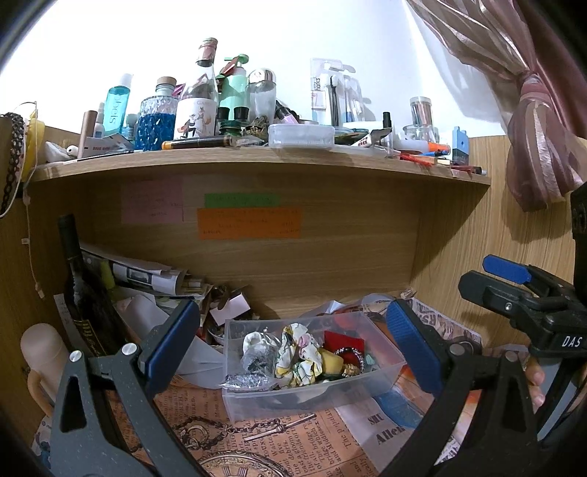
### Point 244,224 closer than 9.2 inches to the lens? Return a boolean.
false

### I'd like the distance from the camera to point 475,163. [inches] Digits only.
12.6

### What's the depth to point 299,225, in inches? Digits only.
18.0

